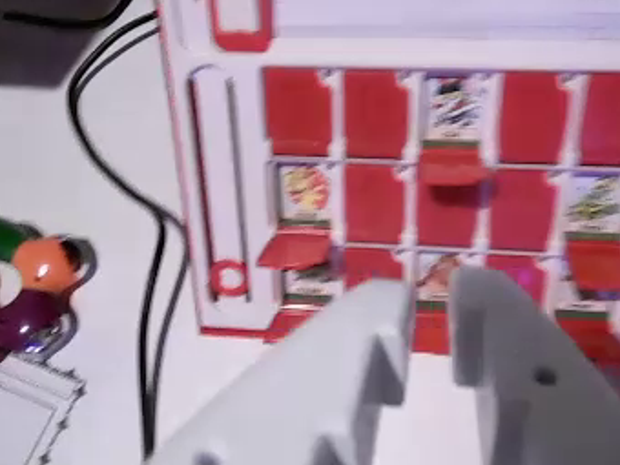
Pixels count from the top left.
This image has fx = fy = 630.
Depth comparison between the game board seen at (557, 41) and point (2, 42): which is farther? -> point (2, 42)
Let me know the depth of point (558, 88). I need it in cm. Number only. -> 23.4
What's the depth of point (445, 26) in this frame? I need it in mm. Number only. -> 234
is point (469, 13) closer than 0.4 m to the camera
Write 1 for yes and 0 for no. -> 1
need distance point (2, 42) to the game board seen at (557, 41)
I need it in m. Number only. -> 0.351
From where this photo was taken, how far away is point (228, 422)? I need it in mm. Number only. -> 71
